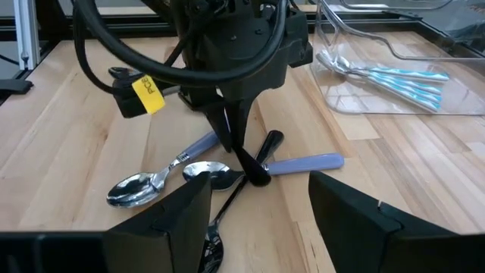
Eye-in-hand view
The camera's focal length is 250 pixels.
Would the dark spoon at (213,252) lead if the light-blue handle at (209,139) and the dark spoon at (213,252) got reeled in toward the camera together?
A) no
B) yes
B) yes
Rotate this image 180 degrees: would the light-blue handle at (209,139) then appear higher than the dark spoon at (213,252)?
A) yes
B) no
B) no
